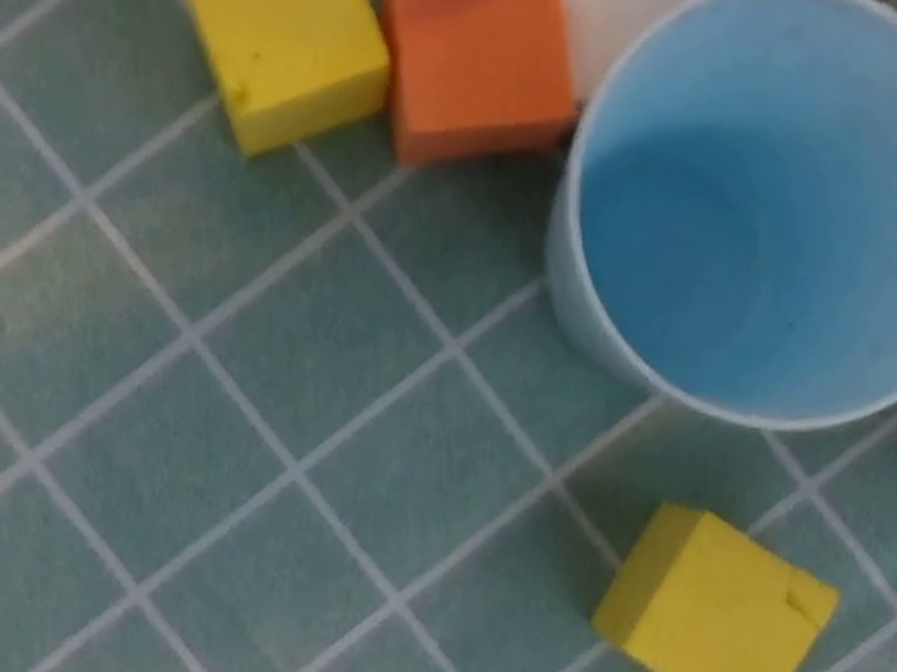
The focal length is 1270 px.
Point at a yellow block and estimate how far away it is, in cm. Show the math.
Pixel: (718, 614)
Opposite edges: (628, 560), (798, 663)
Size in pixels = √((798 - 628)² + (663 - 560)²) = 199 px
Real size ≈ 4.4 cm
Distance = focal length × real size / size in pixels = 1270 × 4.4 / 199 = 28.1 cm
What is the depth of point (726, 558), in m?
0.27
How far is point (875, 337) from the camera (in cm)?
25.5
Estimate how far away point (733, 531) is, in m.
0.27
